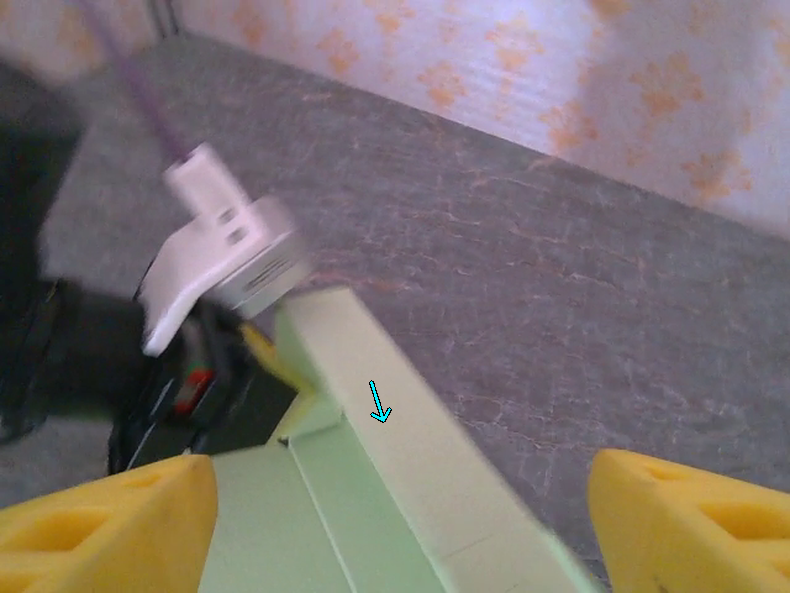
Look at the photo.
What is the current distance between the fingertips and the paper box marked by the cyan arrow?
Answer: 0.08 metres
